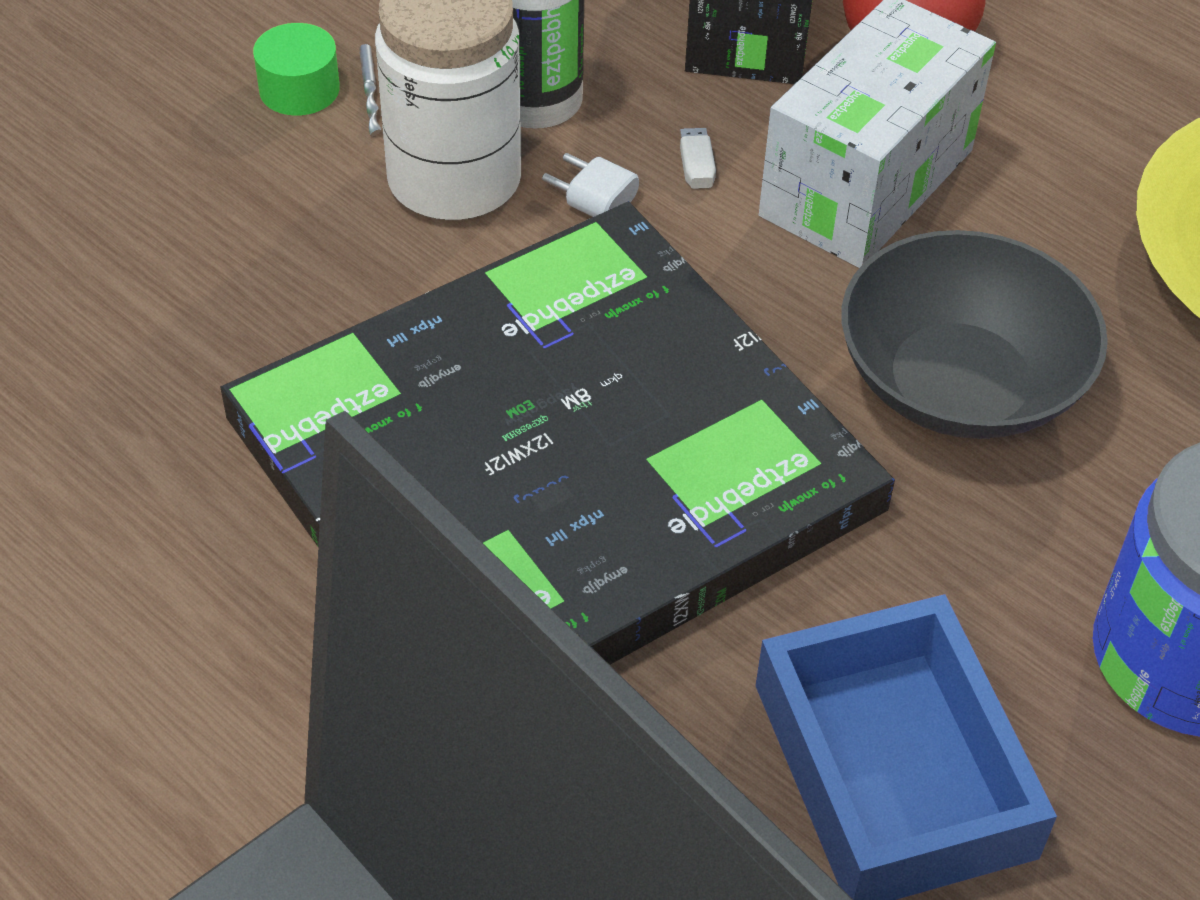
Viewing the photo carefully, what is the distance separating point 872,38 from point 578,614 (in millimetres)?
359

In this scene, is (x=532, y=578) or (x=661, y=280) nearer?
(x=532, y=578)

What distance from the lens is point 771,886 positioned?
564mm

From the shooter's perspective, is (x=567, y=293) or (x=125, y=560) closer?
(x=125, y=560)

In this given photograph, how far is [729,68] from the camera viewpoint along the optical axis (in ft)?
3.63

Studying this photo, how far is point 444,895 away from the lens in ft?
2.42

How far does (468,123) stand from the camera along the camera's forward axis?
3.209ft

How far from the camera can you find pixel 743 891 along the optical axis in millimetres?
577

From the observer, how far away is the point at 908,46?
3.325ft

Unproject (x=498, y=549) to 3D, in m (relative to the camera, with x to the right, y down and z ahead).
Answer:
(-0.045, 0.044, 0.872)

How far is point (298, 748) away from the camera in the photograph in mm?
835

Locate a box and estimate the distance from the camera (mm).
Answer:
(582, 429), 916 mm

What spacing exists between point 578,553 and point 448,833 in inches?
7.40

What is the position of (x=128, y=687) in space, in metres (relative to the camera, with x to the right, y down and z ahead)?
(-0.202, 0.102, 0.852)

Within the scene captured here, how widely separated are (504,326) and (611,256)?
7.1 centimetres

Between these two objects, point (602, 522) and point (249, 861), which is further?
point (602, 522)

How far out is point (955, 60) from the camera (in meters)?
1.01

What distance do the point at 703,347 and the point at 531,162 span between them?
178mm
